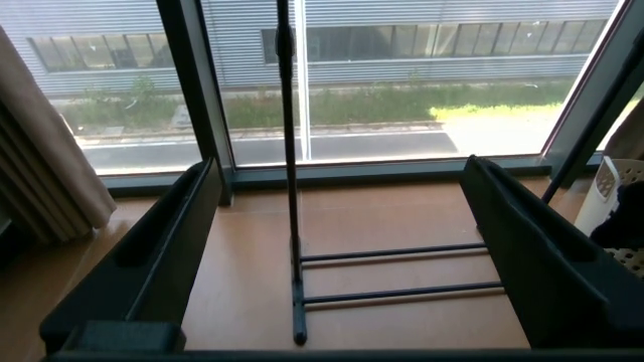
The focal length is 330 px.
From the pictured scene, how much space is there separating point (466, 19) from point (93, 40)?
795mm

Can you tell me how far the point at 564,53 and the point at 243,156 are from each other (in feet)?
2.751

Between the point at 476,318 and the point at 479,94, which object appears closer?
the point at 476,318

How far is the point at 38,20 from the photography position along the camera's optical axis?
0.651m

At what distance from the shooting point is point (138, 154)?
86.5 centimetres

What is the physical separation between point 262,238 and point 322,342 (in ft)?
0.800

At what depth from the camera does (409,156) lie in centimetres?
92.3

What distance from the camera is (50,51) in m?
0.689

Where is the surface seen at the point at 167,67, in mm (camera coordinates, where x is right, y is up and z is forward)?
(-349, 262, 742)

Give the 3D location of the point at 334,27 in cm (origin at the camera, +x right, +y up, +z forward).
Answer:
(2.9, 32.8, 69.0)

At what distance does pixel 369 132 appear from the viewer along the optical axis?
0.863 metres

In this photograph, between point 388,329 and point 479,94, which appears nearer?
point 388,329

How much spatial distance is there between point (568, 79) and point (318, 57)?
65.1 centimetres

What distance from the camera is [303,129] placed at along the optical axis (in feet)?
2.798

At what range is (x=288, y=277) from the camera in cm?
63.1

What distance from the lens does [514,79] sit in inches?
32.25

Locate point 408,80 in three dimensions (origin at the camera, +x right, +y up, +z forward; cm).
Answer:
(20.8, 24.2, 77.9)

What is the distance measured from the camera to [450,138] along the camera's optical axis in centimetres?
91.5

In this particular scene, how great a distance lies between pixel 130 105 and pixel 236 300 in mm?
545

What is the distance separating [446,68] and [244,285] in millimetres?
664
